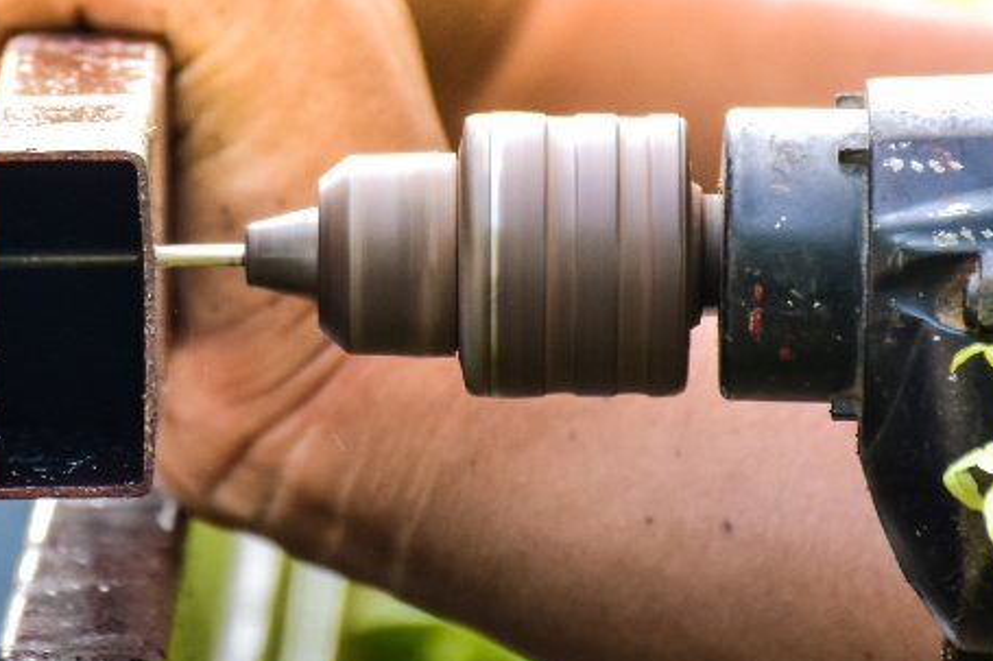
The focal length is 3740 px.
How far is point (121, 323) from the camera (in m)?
0.567
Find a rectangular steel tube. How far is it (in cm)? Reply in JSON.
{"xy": [68, 265], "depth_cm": 55.6}
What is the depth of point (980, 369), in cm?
55.3
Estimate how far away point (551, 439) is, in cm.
68.3
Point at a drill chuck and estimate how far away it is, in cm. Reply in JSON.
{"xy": [511, 254], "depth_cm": 56.3}
